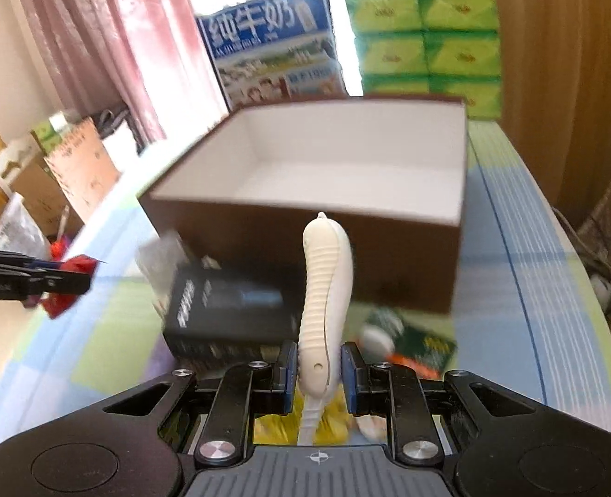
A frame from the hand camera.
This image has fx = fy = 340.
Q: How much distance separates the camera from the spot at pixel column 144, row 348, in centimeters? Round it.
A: 37 centimeters
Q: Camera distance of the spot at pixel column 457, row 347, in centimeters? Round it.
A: 28 centimeters
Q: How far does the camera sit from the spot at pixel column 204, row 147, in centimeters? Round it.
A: 46 centimeters
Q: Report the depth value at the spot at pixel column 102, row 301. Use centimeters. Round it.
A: 45 centimeters
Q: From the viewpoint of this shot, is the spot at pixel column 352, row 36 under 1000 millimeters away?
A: Yes
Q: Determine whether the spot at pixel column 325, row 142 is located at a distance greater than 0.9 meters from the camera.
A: No
